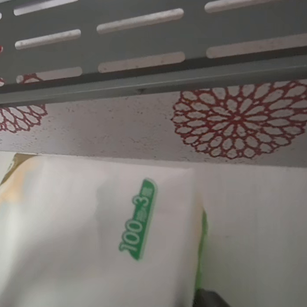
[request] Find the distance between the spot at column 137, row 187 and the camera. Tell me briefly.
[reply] Estimated at 0.113 meters.
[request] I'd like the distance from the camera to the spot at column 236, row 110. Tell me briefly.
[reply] 0.423 meters.
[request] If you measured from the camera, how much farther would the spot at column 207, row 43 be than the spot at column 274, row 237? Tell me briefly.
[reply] 0.088 meters, approximately.
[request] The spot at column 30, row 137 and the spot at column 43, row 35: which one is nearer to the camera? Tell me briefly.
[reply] I'd say the spot at column 43, row 35.
